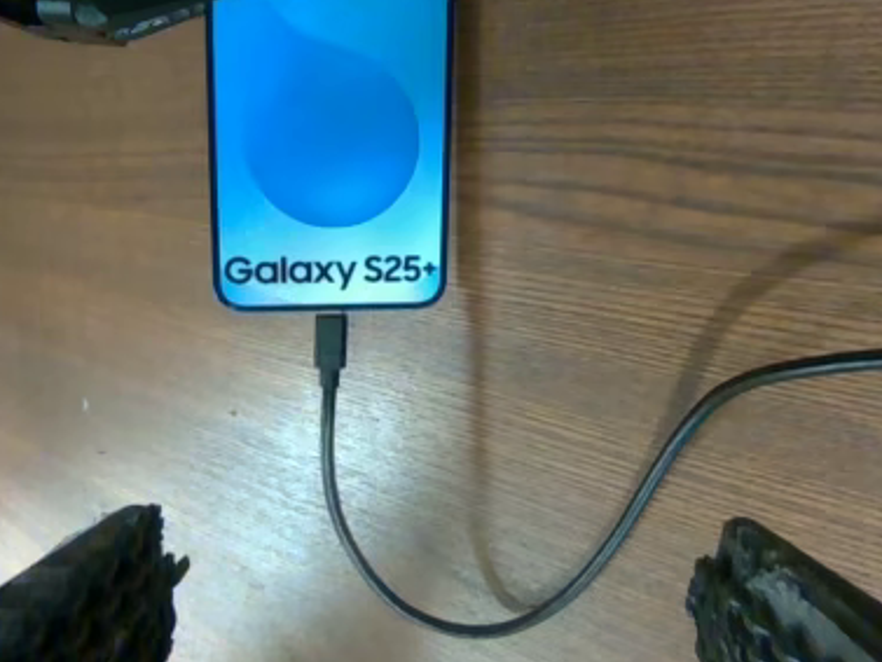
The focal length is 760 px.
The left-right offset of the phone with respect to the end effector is 3.7 centimetres to the left.
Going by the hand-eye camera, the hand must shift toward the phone up.
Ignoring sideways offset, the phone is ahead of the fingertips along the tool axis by 17.1 centimetres.
